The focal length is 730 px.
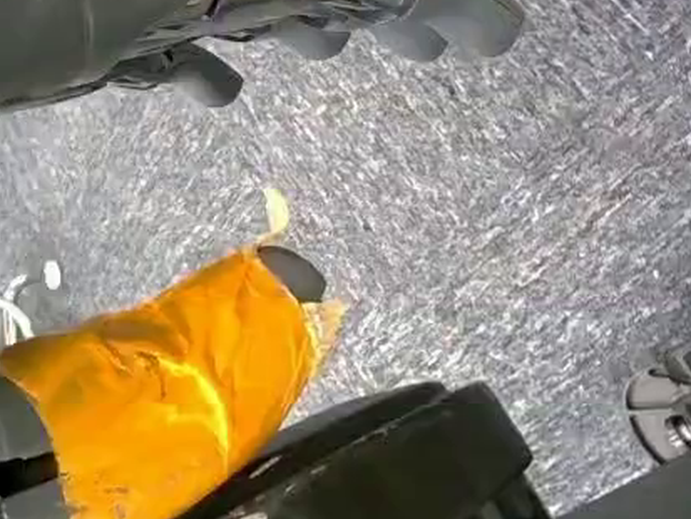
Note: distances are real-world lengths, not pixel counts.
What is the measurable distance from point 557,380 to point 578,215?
149 millimetres

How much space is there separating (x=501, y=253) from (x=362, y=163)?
180 millimetres

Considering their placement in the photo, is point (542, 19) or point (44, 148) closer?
point (542, 19)

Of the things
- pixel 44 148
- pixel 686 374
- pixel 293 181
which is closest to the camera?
pixel 686 374

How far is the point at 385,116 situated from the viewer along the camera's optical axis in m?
0.746

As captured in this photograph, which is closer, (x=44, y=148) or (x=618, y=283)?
(x=618, y=283)

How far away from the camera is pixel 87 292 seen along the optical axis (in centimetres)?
107.4

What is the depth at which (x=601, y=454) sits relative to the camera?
2.108ft

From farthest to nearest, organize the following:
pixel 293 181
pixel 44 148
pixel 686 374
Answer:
pixel 44 148, pixel 293 181, pixel 686 374

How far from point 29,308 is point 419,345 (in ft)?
2.403

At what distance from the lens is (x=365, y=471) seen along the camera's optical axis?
10.6cm

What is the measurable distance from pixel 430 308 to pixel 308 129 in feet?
0.796

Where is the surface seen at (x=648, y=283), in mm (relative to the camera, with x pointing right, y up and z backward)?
(249, -20, -609)

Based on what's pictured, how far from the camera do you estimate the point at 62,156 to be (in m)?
1.095

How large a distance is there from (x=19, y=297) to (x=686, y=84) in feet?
3.371

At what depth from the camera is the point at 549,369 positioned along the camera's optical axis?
663 mm

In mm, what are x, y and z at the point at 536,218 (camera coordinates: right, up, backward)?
(171, 37, -662)

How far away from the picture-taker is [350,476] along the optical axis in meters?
0.105

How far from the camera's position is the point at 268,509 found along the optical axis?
0.325 feet

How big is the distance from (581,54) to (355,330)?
0.355 metres

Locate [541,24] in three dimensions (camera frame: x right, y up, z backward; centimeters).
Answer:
(17.3, 20.9, -64.6)

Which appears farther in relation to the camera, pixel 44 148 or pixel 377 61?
pixel 44 148

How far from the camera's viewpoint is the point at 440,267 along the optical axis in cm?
72.1
